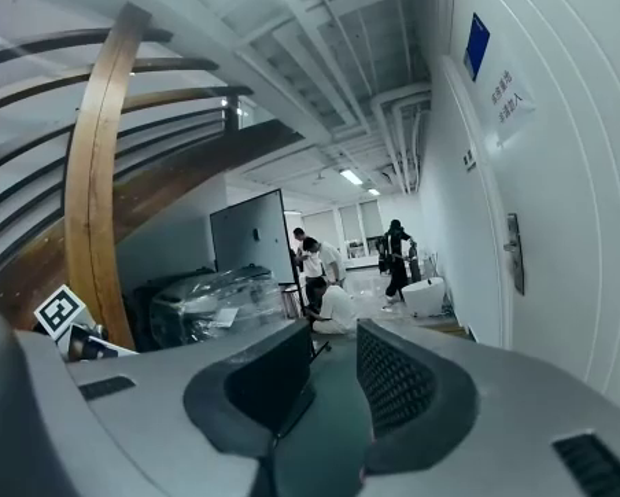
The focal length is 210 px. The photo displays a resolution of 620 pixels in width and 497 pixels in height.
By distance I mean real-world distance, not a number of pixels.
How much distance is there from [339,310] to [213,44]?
2.768 metres

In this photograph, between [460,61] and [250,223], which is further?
[250,223]

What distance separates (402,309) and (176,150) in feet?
13.451

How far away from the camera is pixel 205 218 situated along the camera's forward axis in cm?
245.3

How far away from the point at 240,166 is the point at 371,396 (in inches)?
120.78

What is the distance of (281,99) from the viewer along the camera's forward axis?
1418mm

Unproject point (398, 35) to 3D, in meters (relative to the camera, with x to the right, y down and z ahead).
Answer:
(0.625, -1.541, 0.951)

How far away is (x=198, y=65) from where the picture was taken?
84.2cm

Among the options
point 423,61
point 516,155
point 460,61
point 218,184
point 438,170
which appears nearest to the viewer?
point 516,155

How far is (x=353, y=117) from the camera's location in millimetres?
1739

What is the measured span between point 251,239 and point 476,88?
212.2 centimetres

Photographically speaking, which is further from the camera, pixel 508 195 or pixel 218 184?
pixel 218 184

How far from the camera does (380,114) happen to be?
1591mm

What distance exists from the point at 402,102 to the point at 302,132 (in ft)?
3.524

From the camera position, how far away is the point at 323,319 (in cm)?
262.6

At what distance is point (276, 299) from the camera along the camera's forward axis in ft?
4.420

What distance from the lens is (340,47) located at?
1092mm

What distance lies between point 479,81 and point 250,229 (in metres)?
2.124

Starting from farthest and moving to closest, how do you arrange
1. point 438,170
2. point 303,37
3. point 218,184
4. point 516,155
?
point 218,184
point 438,170
point 303,37
point 516,155

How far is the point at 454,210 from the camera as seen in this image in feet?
5.390

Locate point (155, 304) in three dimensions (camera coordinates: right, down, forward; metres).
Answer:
(-0.843, 0.325, 1.013)

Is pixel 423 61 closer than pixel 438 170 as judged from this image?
Yes

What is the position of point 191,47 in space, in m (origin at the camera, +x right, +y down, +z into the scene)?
(-0.705, -1.083, 0.759)
